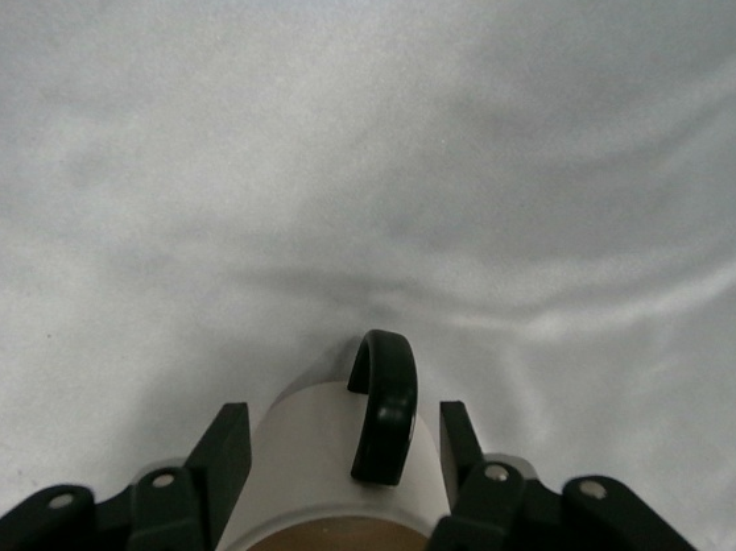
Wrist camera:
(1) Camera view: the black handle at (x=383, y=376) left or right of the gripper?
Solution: Right
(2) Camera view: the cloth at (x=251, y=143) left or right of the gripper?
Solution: Left
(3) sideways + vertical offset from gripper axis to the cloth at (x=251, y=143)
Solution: 3.9 cm left / 9.2 cm up
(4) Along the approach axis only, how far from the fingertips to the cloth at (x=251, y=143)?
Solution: 5.0 cm
